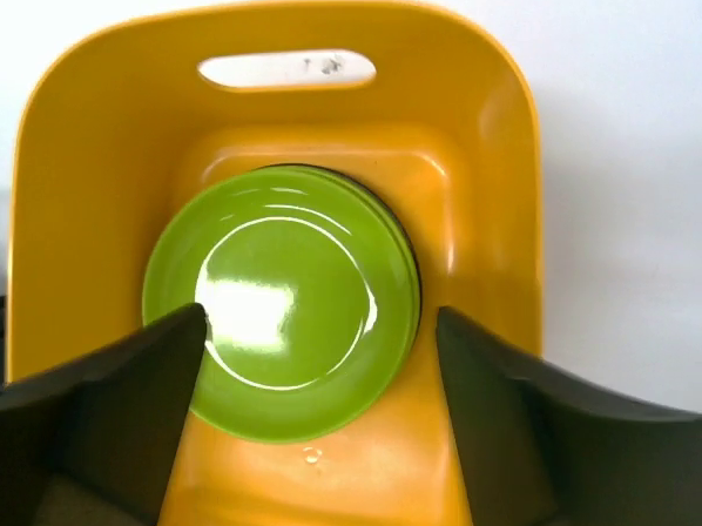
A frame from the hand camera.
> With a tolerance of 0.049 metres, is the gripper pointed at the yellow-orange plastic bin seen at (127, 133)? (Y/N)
N
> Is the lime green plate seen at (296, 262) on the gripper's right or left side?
Left
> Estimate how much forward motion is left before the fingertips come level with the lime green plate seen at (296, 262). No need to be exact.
Around 7 centimetres
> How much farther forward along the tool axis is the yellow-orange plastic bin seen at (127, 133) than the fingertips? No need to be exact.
Around 12 centimetres
